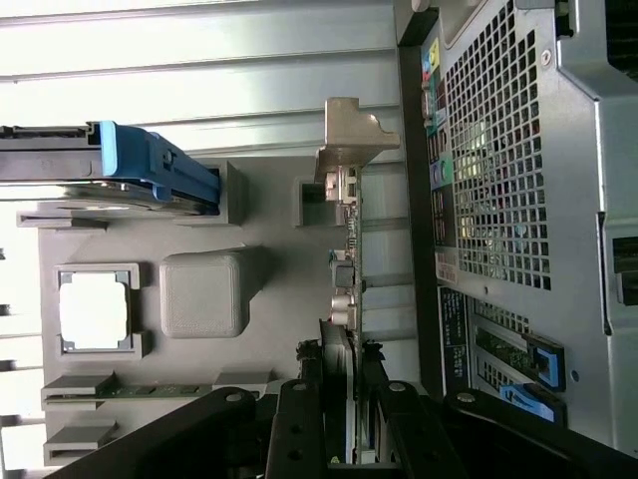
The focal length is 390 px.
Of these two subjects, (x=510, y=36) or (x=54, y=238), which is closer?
(x=510, y=36)

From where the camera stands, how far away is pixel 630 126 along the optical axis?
0.359 feet

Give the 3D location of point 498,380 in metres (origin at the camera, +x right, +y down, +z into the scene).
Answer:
(0.106, 0.080, 0.228)

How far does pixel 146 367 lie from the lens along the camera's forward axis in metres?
0.272

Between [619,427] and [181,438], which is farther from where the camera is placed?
[619,427]

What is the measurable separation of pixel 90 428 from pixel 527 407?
0.272 meters

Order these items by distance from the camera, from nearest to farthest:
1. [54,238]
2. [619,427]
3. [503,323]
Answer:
1. [619,427]
2. [503,323]
3. [54,238]

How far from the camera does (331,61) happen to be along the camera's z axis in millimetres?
274

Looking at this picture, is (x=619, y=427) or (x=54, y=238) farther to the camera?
(x=54, y=238)

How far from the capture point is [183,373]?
27.3cm

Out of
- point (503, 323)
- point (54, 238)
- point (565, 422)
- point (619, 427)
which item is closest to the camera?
point (619, 427)

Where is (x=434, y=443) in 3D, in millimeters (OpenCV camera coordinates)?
(23, 40, 78)

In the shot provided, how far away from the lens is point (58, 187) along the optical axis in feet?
0.406

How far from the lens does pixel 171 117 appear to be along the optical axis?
0.275 m

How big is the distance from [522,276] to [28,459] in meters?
0.350

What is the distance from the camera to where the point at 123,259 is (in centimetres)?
27.1

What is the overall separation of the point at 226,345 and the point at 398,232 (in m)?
0.144

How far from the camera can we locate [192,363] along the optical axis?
27.3cm

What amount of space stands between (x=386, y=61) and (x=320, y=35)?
4.9 cm

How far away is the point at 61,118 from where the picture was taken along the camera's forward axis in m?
0.276

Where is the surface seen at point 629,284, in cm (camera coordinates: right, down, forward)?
(9.0, 1.2, 11.1)

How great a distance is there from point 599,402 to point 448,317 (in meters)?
0.146

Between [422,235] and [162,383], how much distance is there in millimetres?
206
